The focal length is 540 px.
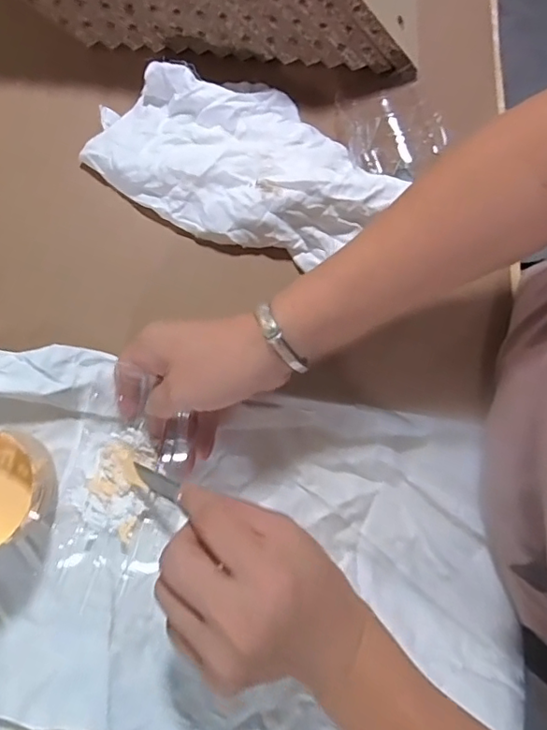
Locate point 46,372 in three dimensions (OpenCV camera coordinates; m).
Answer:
(-0.167, 0.002, 0.388)

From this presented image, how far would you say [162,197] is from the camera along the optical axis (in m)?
0.396

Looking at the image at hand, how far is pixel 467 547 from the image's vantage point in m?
0.439

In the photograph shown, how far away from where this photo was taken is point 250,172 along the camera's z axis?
15.40 inches

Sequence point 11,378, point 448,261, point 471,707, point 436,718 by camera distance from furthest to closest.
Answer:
point 471,707
point 11,378
point 436,718
point 448,261

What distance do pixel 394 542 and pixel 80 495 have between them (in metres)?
0.221

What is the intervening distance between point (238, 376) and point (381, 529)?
6.63 inches

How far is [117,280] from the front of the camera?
1.409 feet

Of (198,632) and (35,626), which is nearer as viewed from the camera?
(198,632)

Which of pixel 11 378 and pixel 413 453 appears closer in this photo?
pixel 11 378

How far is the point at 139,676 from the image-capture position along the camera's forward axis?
400 mm

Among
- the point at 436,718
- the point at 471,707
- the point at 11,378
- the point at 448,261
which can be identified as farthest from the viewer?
the point at 471,707

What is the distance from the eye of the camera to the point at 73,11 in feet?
1.261

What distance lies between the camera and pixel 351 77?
18.07 inches

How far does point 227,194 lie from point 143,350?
0.445 feet

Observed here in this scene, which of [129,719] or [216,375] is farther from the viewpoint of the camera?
[129,719]

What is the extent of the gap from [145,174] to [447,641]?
0.381 meters

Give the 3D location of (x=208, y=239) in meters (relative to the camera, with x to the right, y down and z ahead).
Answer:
(-0.051, -0.101, 0.405)

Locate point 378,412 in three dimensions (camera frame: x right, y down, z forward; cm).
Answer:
(7.2, 2.5, 42.2)

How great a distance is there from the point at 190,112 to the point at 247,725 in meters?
0.422

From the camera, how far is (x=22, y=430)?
39.6 cm

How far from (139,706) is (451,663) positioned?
20.2 centimetres

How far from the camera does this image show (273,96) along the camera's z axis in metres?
0.427
